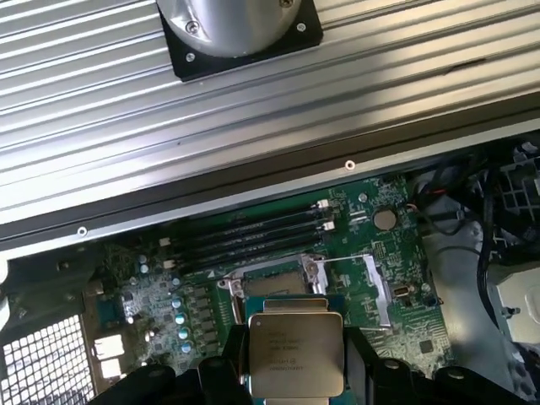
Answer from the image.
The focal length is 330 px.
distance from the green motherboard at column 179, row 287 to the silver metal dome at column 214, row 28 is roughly 24.8 cm
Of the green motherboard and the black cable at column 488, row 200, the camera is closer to the black cable.
